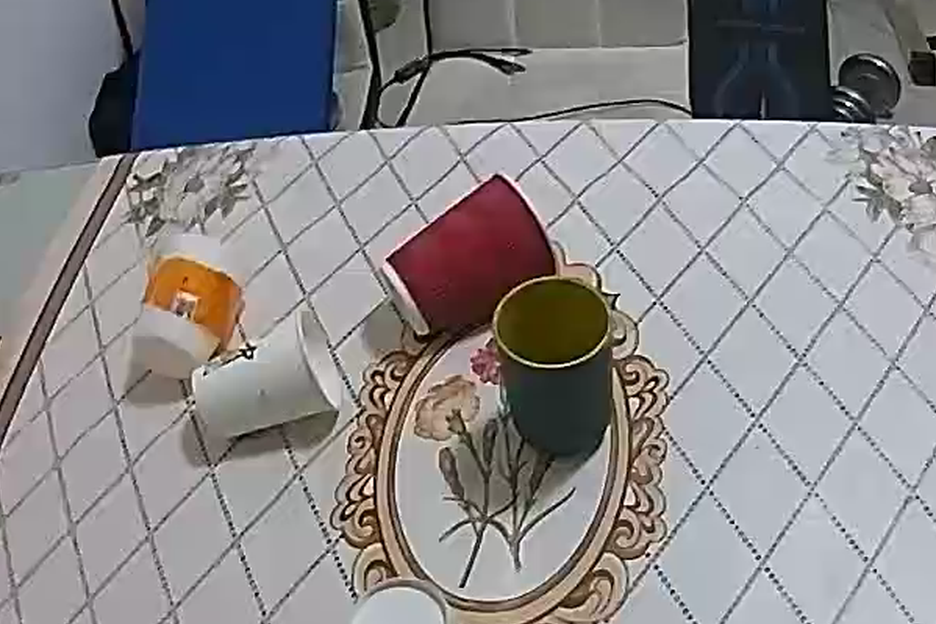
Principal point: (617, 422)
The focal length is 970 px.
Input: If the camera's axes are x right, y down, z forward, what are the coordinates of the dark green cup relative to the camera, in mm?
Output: (-34, -68, 584)
